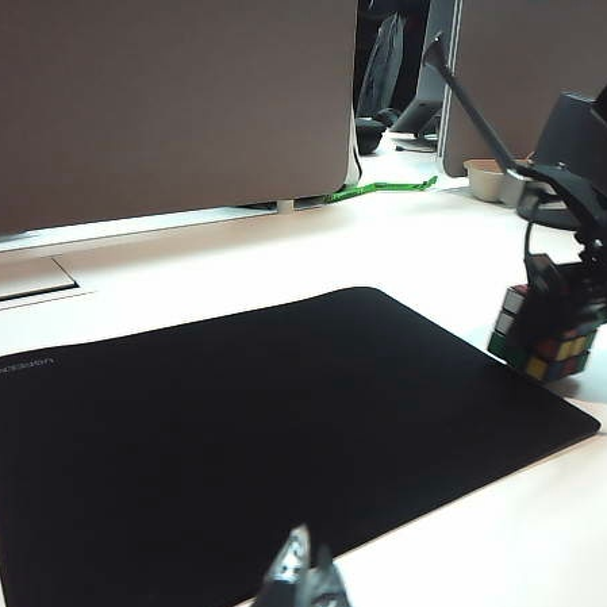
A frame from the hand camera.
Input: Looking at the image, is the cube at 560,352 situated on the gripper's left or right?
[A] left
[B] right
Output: B
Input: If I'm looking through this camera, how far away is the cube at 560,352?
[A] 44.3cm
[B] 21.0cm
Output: A
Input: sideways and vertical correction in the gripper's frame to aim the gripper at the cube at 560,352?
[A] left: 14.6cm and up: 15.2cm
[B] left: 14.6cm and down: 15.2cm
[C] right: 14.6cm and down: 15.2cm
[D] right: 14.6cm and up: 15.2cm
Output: C
